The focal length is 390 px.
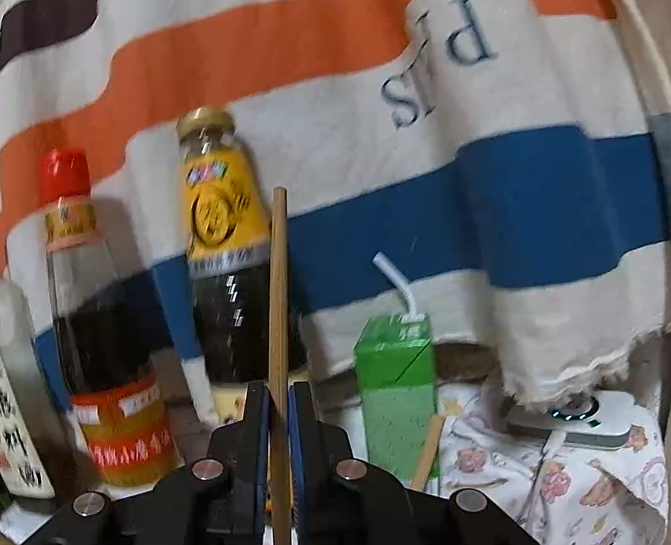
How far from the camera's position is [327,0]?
0.216 metres

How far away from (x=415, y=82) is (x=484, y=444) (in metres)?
0.240

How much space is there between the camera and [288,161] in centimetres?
22.3

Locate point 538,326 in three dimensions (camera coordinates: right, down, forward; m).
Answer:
(0.088, 0.021, 0.149)

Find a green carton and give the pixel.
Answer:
(397, 392)

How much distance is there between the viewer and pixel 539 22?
0.141 metres

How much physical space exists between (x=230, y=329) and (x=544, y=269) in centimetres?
14.9

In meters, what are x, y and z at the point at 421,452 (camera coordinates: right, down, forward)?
(0.047, 0.091, 0.182)

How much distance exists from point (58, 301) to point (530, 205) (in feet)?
0.853

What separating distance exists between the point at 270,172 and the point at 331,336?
4.40 inches

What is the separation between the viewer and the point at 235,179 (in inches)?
7.41

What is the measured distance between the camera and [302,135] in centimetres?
22.3

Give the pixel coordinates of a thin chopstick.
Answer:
(278,297)

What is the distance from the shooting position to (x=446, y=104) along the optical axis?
16.5 centimetres

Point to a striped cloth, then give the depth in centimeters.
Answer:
[215,26], 19.8 centimeters

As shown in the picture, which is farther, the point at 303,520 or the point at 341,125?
the point at 341,125

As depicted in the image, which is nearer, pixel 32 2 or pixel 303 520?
pixel 303 520

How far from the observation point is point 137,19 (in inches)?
7.21

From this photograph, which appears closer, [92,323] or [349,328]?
[92,323]

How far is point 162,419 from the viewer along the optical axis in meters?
0.218
